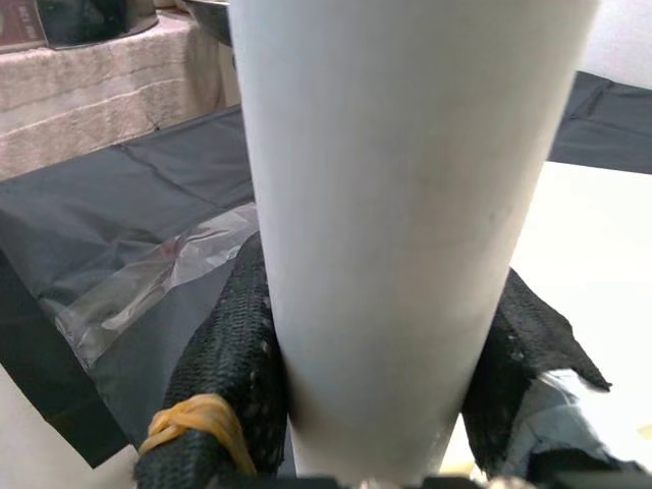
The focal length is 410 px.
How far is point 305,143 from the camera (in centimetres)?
5.0

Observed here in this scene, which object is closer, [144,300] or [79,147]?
[144,300]

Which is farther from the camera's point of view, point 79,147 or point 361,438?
point 79,147

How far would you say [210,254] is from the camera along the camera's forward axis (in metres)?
0.355

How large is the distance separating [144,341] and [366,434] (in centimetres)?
26.5

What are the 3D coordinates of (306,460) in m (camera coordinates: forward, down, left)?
(0.079, 0.043, 0.004)

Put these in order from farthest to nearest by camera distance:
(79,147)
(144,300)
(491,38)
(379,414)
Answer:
(79,147), (144,300), (379,414), (491,38)

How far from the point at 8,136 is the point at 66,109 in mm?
107

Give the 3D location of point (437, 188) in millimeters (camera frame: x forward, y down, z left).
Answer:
(50, -6, -14)

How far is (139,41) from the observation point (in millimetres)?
829

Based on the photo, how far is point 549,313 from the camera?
6.4 centimetres

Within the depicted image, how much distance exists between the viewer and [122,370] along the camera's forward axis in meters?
0.273

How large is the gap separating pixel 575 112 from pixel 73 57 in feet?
2.823

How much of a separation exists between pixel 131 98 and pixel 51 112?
6.28 inches

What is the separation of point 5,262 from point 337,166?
1.326 ft

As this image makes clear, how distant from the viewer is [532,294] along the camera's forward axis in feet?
0.223

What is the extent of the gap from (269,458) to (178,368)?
20mm

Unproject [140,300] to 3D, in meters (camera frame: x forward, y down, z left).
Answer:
(0.315, 0.047, 0.144)

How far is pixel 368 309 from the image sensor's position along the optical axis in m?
0.053

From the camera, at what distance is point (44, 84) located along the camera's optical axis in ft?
2.386

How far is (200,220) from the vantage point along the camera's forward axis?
1.291 feet

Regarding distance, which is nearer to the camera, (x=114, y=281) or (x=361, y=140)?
(x=361, y=140)

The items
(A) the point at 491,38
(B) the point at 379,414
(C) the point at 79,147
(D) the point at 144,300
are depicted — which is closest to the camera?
(A) the point at 491,38
